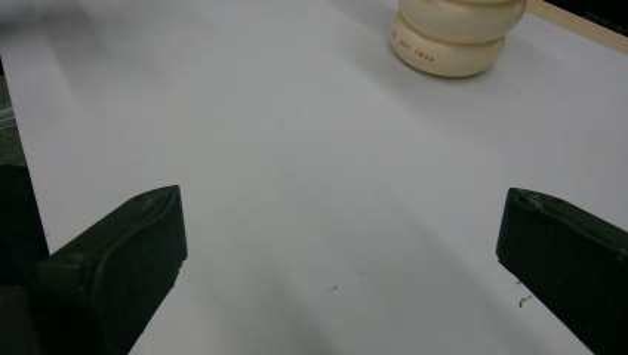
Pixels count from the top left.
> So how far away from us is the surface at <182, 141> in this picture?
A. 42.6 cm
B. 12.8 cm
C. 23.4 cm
C.
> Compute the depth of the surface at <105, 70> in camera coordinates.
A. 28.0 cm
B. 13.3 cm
A.
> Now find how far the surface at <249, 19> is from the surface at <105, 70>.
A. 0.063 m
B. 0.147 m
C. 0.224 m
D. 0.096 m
B.
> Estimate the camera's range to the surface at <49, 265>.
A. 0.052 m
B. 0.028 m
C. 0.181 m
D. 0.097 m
A.
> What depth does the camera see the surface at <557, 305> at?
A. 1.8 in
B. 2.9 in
B.
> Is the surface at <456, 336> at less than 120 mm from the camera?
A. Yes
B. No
B.
